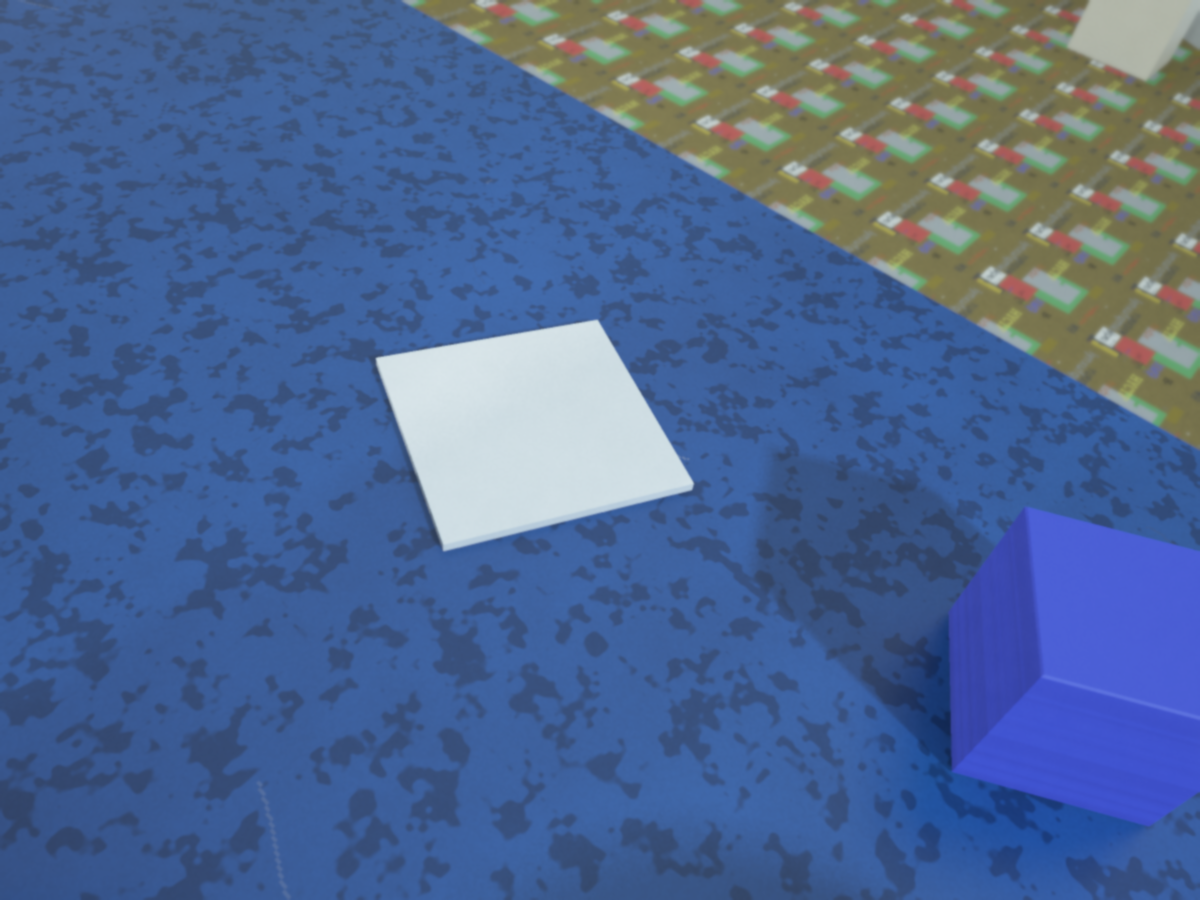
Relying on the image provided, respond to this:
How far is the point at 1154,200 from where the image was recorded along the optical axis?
1890 millimetres

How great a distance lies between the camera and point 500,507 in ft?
0.649

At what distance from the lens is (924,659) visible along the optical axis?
18.8 cm

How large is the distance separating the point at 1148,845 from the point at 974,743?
0.037m

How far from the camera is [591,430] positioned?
21.6 centimetres

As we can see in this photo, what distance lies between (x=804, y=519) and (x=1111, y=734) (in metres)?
0.074

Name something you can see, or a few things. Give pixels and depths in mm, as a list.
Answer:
- tile (527, 432): 213 mm

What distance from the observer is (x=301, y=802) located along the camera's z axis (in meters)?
0.155

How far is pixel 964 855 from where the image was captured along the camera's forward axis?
163 millimetres

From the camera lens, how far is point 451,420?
213mm

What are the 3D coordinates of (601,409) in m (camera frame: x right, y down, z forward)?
(0.000, -0.009, 0.221)

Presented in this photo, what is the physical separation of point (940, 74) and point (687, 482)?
2.256 metres

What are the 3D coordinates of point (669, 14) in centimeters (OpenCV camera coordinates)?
(16.0, -100.1, 219.2)

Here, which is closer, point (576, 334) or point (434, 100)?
point (576, 334)

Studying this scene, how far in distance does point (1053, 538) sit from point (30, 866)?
17.3 centimetres

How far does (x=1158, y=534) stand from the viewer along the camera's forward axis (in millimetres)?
219

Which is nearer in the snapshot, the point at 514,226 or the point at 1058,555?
the point at 1058,555

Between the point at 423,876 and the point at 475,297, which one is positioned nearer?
the point at 423,876
